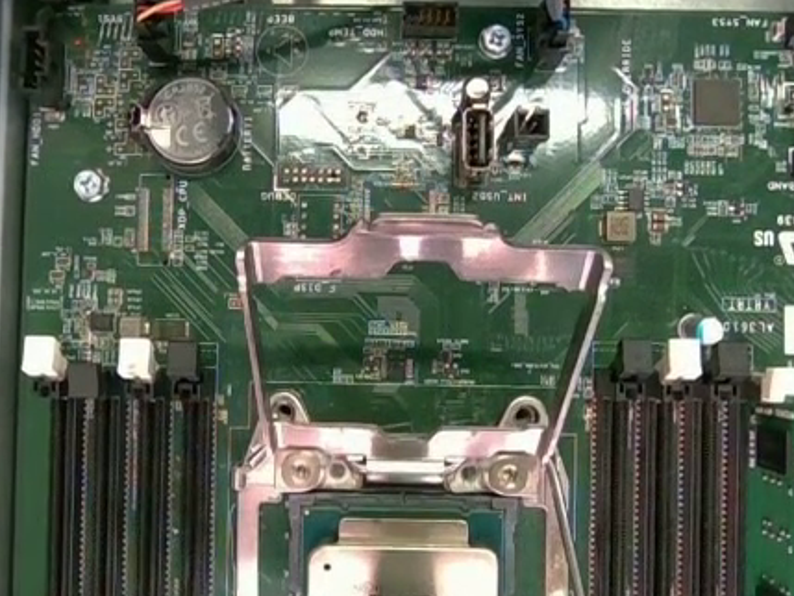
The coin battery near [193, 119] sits 166 millimeters from the camera.
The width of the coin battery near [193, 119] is 22 millimeters.
